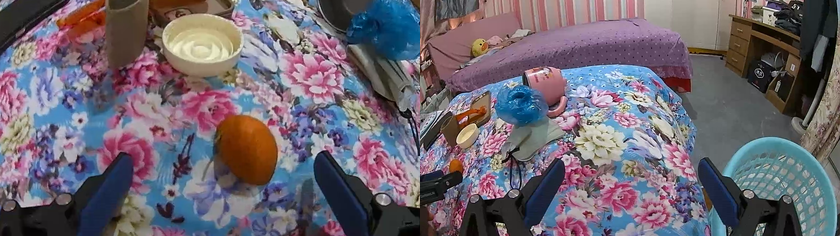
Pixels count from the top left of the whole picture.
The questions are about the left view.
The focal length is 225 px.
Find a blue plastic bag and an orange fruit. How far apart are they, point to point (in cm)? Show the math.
Blue plastic bag: pixel (387, 28), depth ≈ 15.0 cm
Orange fruit: pixel (246, 149), depth ≈ 10.7 cm
Offset across the image ≈ 15.4 cm
Depth offset = 15.0 - 10.7 = 4.3 cm
Straight-line distance = sqrt(offset across the image^2 + depth offset^2) = sqrt(15.4^2 + 4.3^2) = 16.0 cm
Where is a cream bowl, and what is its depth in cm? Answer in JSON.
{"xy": [202, 44], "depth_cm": 17.5}
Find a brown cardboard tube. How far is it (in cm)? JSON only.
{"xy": [126, 22], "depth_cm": 13.0}
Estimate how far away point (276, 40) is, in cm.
19.9
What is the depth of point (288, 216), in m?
0.102
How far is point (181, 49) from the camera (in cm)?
16.7
